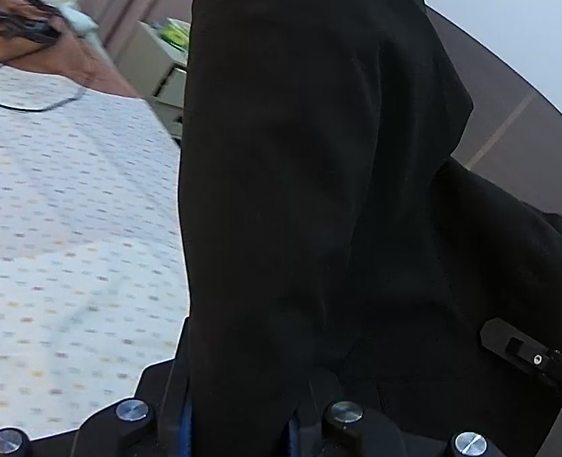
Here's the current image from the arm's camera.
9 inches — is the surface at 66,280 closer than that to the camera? no
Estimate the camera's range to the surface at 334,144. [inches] 3.3 inches
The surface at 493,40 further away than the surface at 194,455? yes
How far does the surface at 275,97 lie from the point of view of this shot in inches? 3.1 inches
